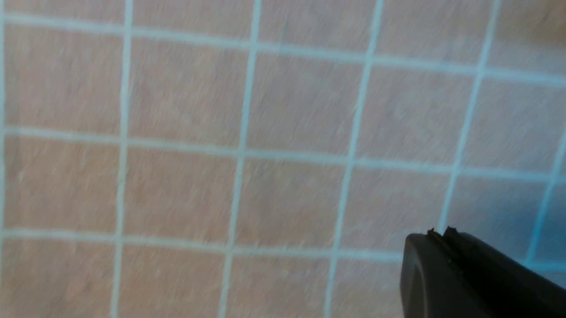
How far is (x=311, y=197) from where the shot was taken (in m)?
0.182

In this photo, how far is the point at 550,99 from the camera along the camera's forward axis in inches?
7.07

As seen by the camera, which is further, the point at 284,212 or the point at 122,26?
the point at 284,212

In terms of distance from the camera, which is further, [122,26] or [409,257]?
[122,26]

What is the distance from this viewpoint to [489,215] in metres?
0.190

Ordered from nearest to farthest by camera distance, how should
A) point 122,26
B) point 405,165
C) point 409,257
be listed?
point 409,257 < point 122,26 < point 405,165

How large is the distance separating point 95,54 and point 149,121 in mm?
33

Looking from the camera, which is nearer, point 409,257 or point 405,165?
point 409,257

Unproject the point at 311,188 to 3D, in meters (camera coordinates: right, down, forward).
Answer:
(0.012, 0.011, 0.181)

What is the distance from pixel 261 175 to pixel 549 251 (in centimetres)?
14.6

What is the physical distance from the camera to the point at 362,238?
187mm

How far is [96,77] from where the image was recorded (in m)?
0.164

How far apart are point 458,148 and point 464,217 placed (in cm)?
3.4

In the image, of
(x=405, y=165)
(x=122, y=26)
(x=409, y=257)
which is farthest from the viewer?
(x=405, y=165)

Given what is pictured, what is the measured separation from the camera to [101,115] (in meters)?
0.167

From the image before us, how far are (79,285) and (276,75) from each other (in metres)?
0.128

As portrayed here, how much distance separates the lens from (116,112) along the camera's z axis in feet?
0.550

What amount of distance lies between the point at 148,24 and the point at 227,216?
87mm

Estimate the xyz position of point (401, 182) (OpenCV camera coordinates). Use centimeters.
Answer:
(5.4, 0.8, 18.3)

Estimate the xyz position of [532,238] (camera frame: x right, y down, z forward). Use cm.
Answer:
(12.0, 3.6, 19.4)

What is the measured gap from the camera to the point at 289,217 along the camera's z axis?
0.599ft

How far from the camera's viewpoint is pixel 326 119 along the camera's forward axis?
0.574ft

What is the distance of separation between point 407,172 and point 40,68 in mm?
161
